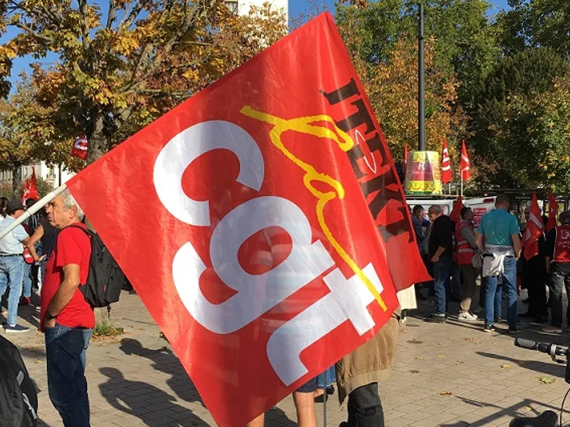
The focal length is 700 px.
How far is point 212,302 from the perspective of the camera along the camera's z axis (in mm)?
2952

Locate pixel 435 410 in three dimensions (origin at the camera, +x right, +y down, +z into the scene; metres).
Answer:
(1.32, 1.72, 6.13)

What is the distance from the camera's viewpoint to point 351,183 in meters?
3.09

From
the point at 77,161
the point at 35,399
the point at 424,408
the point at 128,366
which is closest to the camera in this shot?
the point at 35,399

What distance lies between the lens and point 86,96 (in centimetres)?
910

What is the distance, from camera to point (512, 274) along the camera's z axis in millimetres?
9610

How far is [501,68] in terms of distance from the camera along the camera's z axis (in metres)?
45.3

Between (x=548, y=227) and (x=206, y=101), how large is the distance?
8.84 meters

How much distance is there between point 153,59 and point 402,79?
25281 millimetres

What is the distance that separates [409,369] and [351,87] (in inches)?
198

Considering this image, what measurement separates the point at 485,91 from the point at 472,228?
38706mm

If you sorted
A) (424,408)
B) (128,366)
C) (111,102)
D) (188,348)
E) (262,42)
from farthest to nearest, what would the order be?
(262,42), (111,102), (128,366), (424,408), (188,348)

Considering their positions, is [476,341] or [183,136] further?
[476,341]

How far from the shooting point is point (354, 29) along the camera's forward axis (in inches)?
1392

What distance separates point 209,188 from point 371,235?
29.3 inches

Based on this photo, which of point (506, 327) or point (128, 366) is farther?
point (506, 327)

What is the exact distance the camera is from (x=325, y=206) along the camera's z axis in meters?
3.04

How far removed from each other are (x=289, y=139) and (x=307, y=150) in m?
0.09

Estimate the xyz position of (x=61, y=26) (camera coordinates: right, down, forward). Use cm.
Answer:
(-291, -245, 908)

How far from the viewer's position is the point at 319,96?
3.12 meters

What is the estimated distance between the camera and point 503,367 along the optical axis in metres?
7.66

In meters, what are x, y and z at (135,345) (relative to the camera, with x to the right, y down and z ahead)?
(-1.87, 1.65, 8.77)

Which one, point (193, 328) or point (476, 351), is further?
point (476, 351)
